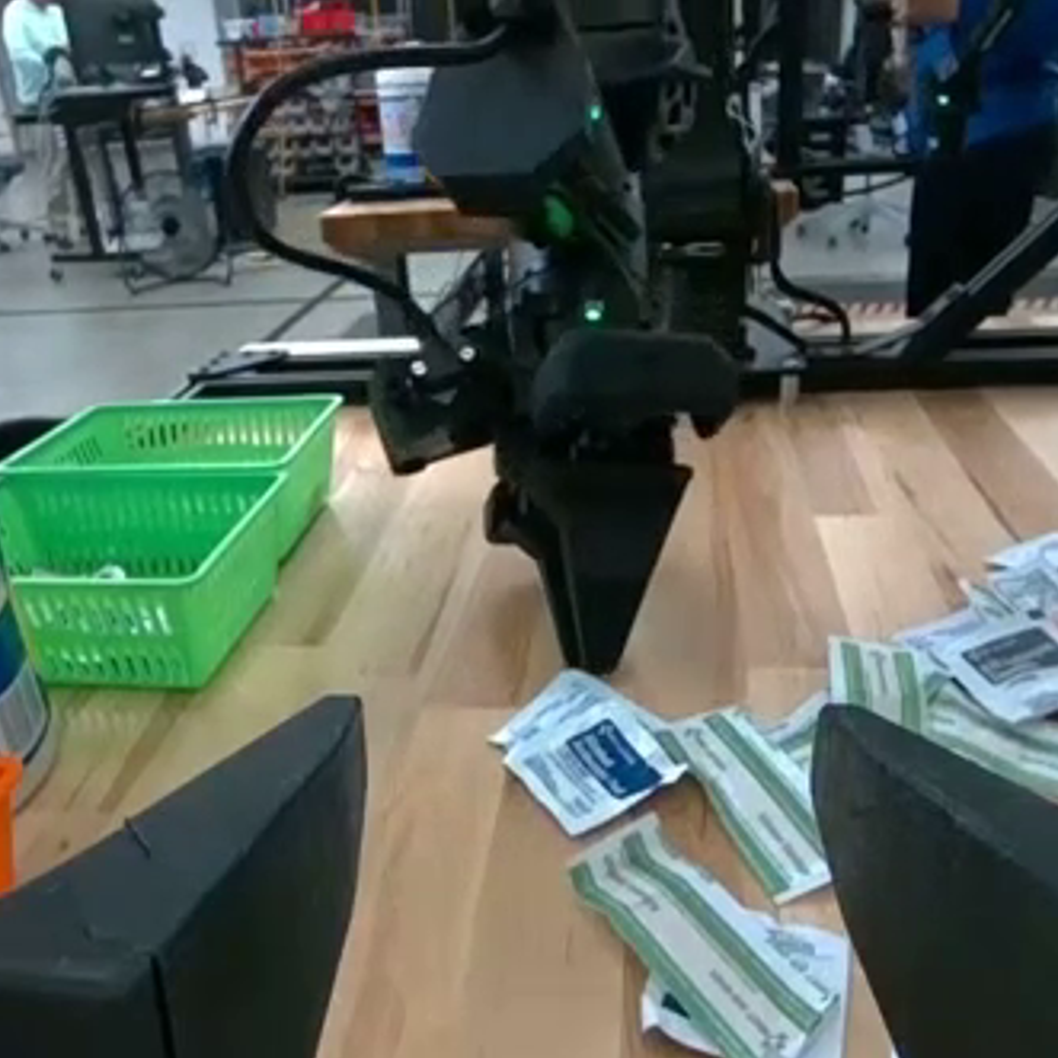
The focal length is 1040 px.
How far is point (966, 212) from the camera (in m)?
1.914
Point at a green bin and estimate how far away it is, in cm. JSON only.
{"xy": [142, 551], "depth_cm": 52.7}
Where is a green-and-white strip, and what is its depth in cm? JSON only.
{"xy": [746, 992], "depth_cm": 27.7}
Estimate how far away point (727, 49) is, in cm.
60.7
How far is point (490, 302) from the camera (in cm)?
39.7
